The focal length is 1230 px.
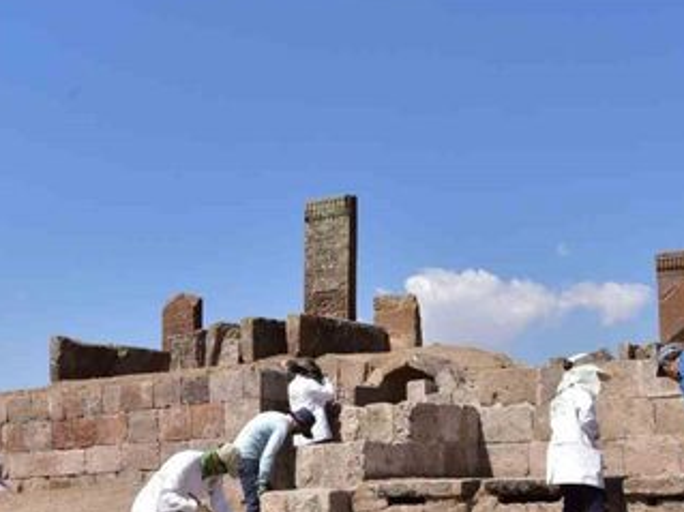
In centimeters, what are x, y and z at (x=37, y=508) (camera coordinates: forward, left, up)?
(1554, 382, -318)

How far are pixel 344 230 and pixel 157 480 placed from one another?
14753 mm

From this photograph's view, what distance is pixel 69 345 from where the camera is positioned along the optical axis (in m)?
19.4

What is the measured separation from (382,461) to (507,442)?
1.76m

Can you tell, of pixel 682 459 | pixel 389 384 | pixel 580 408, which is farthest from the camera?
pixel 389 384

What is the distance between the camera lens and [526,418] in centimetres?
1147

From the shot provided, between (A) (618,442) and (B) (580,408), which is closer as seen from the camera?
(B) (580,408)

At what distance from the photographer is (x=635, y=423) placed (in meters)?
11.0

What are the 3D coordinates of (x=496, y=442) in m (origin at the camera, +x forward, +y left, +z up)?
(11.65, -1.47, -1.78)

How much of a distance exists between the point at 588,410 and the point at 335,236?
50.0ft

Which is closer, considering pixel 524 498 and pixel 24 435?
pixel 524 498

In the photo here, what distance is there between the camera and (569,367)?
1014 centimetres

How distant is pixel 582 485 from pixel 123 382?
9.10 m

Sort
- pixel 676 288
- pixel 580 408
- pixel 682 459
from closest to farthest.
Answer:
pixel 580 408 < pixel 682 459 < pixel 676 288

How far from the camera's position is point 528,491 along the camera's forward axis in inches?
360

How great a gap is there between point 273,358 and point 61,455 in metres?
3.19

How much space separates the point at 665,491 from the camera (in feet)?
27.5

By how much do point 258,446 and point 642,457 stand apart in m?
3.43

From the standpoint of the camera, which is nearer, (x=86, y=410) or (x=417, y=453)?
(x=417, y=453)

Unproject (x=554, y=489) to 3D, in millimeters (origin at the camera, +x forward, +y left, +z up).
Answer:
(8945, -1561, -1720)

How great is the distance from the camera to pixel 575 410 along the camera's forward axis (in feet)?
28.6

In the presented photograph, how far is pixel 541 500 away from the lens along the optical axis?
30.0ft

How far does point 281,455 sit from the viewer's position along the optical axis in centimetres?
1138
